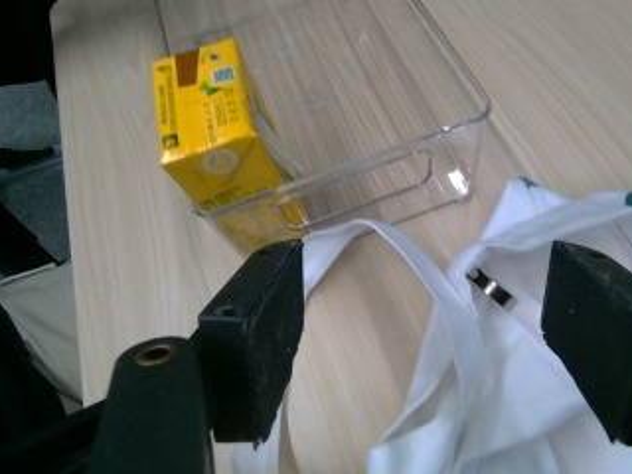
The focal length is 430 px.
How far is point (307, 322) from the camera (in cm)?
25.0
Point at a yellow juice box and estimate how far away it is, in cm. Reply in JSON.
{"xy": [218, 162], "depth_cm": 17.7}
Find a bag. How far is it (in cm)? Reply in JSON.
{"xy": [498, 417], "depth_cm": 18.4}
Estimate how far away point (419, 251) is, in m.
0.21
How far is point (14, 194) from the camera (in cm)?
113.9
